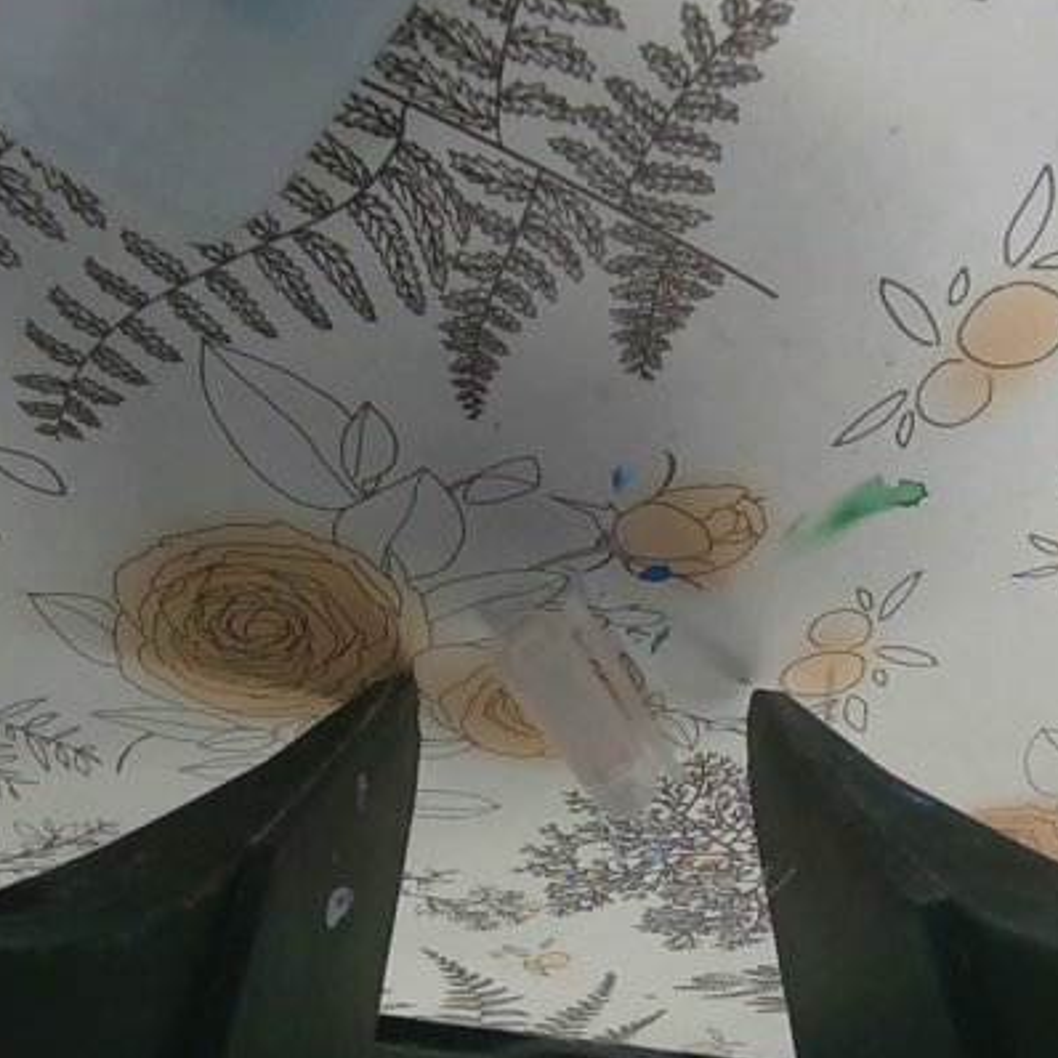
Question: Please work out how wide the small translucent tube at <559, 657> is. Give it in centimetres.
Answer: Close to 1.4 centimetres.

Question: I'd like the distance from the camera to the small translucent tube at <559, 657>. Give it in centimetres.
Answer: 14.2 centimetres from the camera.

